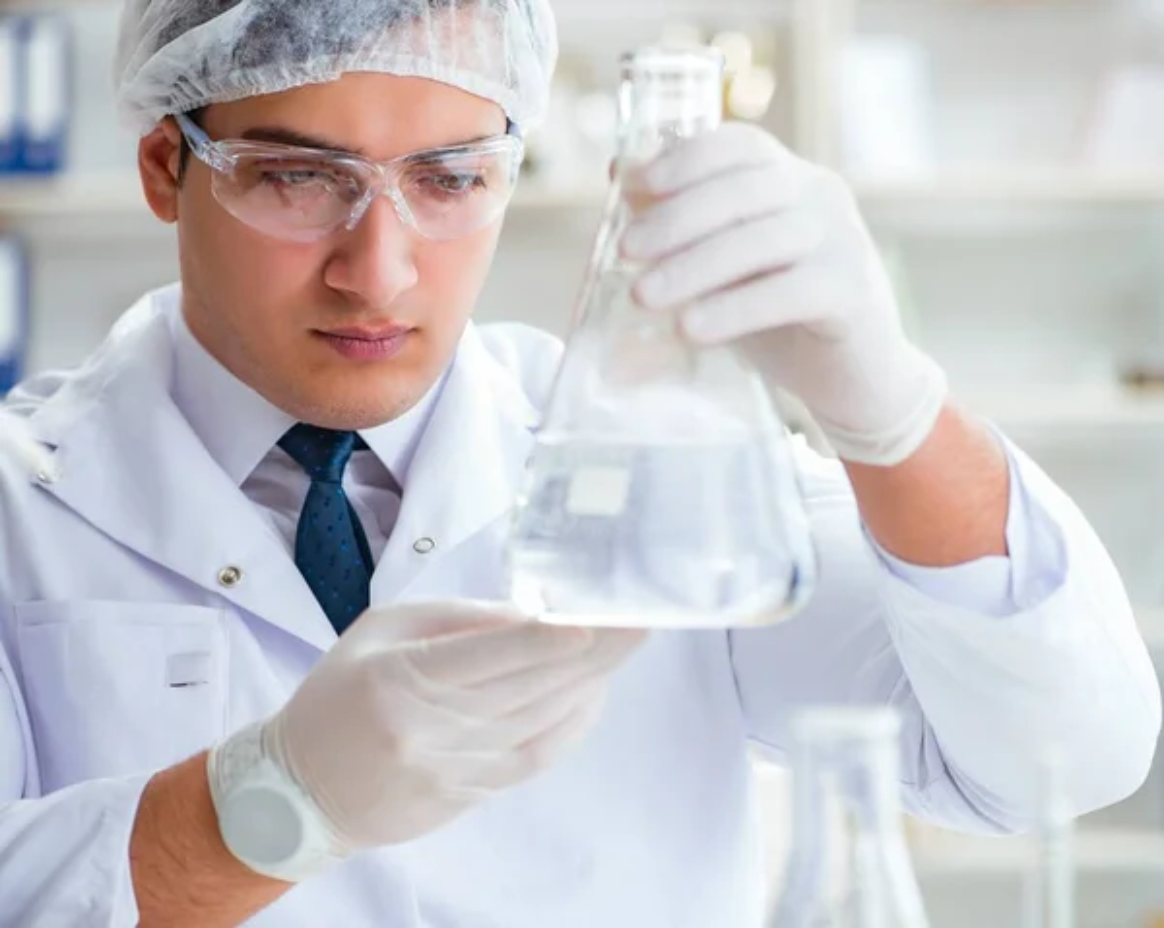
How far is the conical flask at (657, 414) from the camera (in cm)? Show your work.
Edge pixels: (657, 46), (657, 629)
True size: about 31.9 cm
Size in pixels = 629 - 46 = 583 px
Focal length: about 1790 px
Distance from the camera = focal length * true size / size in pixels = 1790 * 31.9 / 583 = 97.9 cm
